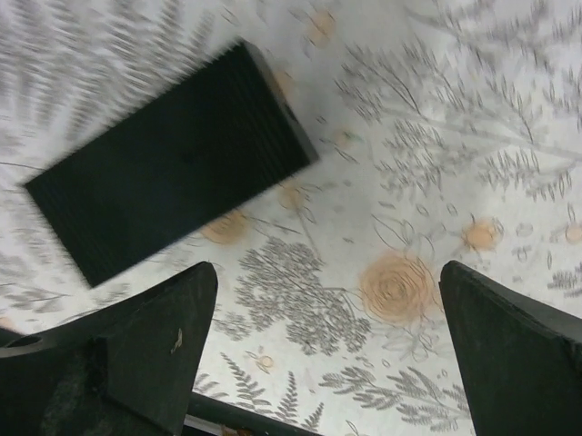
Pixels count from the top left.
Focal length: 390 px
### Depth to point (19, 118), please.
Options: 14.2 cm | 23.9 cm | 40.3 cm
23.9 cm

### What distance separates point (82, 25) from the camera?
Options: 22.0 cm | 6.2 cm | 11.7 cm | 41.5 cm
22.0 cm

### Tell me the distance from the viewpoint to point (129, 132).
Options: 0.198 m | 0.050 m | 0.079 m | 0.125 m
0.198 m

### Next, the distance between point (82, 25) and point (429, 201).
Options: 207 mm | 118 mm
207 mm

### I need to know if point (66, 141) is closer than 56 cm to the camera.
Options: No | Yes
Yes

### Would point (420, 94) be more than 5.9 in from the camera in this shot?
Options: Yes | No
Yes

